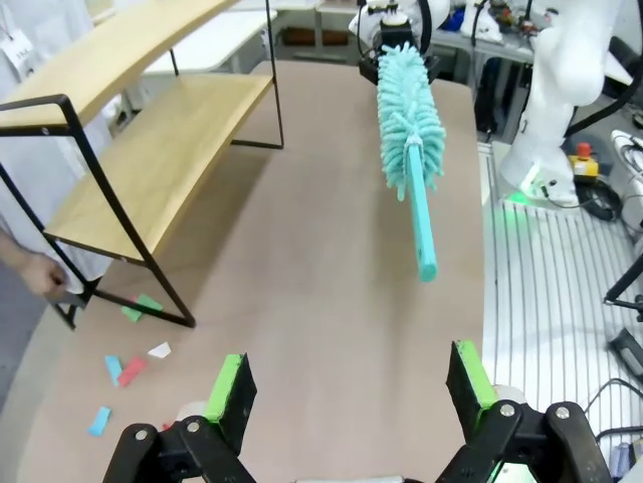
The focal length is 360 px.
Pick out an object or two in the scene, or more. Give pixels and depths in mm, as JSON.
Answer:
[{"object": "shelf", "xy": [152, 151], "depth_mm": 466}, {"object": "duster", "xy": [407, 112], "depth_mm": 355}]

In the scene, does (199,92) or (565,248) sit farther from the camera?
(565,248)

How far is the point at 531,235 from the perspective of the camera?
753 millimetres

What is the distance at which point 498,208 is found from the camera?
0.802m

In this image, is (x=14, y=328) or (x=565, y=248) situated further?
(x=14, y=328)

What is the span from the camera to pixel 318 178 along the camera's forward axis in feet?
2.154

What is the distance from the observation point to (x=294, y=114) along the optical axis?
2.589ft

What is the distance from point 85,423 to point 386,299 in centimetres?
46.7

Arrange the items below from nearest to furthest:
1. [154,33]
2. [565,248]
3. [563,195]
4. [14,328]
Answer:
[154,33]
[565,248]
[563,195]
[14,328]

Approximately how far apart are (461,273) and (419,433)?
248mm

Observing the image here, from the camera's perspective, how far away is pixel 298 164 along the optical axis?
0.680 m

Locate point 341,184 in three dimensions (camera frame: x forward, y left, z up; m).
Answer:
(0.646, -0.027, 0.113)

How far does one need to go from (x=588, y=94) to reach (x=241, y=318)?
74.6 cm

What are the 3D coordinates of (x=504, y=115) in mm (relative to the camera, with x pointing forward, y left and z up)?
(2011, -1129, 836)

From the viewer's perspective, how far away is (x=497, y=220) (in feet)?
2.557

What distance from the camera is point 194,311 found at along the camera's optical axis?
0.497 m

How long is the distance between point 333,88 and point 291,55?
8.176ft

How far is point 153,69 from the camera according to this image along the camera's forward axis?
1.007 meters
